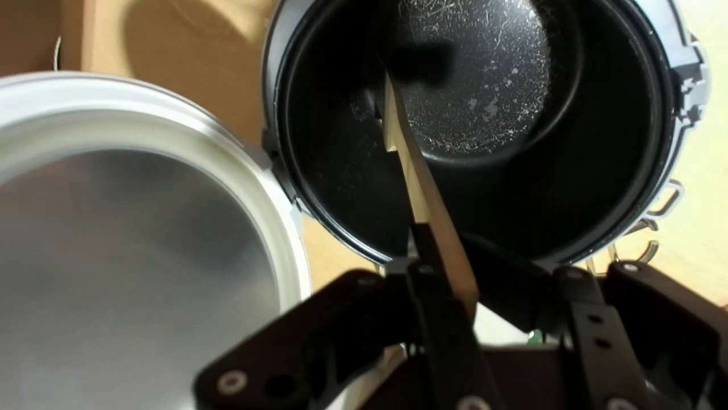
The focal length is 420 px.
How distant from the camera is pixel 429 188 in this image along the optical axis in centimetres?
18.4

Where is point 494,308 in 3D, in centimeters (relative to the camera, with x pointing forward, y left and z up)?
(12.7, -3.9, -3.1)

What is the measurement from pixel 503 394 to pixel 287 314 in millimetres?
53

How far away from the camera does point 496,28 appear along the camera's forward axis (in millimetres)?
352

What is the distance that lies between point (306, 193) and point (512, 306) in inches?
9.09

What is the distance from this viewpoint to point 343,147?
36.9 centimetres

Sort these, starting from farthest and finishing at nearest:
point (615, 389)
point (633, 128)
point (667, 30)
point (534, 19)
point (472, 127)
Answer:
point (472, 127) → point (534, 19) → point (633, 128) → point (667, 30) → point (615, 389)

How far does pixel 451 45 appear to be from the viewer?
0.369 m

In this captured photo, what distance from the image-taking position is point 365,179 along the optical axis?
383 millimetres

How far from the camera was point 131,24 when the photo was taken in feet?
1.684

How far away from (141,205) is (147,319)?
2.43 inches

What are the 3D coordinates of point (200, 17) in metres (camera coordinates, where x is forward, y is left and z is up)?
(0.487, 0.194, 0.220)

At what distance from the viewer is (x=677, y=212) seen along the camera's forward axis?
491 millimetres

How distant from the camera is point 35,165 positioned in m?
0.185

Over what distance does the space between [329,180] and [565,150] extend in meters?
0.199

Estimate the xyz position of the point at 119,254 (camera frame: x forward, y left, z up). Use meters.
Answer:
(0.216, 0.128, -0.025)

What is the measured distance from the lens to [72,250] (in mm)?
196

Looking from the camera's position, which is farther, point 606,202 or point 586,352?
point 606,202

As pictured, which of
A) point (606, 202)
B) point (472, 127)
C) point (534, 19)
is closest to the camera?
point (606, 202)

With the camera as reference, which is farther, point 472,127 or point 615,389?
point 472,127

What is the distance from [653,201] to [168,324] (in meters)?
0.295

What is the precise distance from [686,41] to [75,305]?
319 mm
